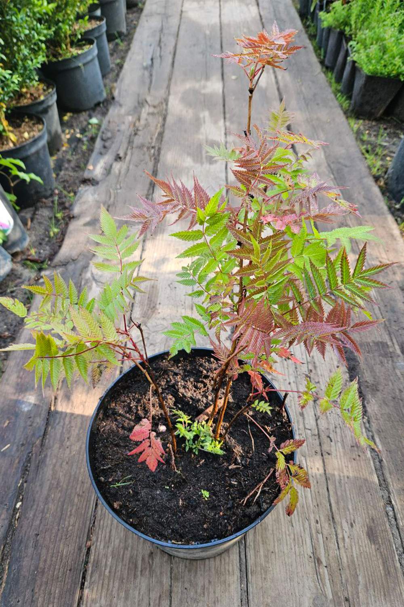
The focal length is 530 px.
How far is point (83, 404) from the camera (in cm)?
80.3
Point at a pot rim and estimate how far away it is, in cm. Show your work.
Position in the image: (142, 534)
Edges: (94, 410), (243, 534)
Size in the image = √((243 - 94)² + (534 - 410)²) = 194 px
Physical size ≈ 20.3 cm
Distance from the camera = focal length · physical size / size in the image = 530 · 20.3 / 194 = 55.5 cm
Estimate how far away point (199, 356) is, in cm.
70.4
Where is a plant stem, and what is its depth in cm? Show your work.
Position in the image: (223, 408)
Edges: (215, 439), (230, 377)
Size in the image = √((230 - 215)² + (439 - 377)²) = 64 px
Physical size ≈ 7.4 cm
Distance from the camera = focal length · physical size / size in the image = 530 · 7.4 / 64 = 61.3 cm
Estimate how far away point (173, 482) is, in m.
0.619
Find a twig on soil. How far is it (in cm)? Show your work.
Position in the image: (257, 489)
Edges: (243, 505), (273, 468)
Size in the image = √((273 - 243)² + (505 - 468)²) = 48 px
Physical size ≈ 5.4 cm
Distance from the camera = focal length · physical size / size in the image = 530 · 5.4 / 48 = 59.6 cm
